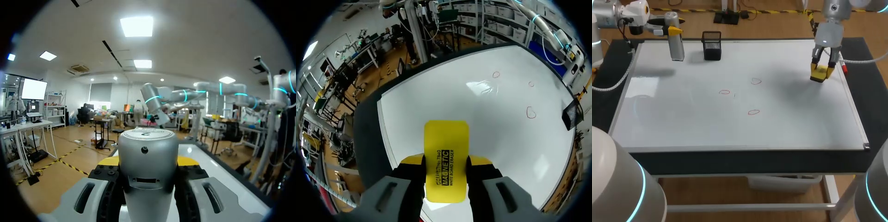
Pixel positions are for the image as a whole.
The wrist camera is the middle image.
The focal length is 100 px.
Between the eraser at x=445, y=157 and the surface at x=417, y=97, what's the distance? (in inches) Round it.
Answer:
8 in
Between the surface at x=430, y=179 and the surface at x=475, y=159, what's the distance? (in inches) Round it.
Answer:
2 in
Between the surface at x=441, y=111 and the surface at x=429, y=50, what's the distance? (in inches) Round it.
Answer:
53 in
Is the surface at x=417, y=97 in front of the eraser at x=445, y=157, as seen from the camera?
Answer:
No
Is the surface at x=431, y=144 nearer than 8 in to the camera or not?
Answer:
Yes
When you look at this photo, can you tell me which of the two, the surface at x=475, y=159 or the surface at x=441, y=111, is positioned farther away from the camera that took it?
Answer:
The surface at x=441, y=111
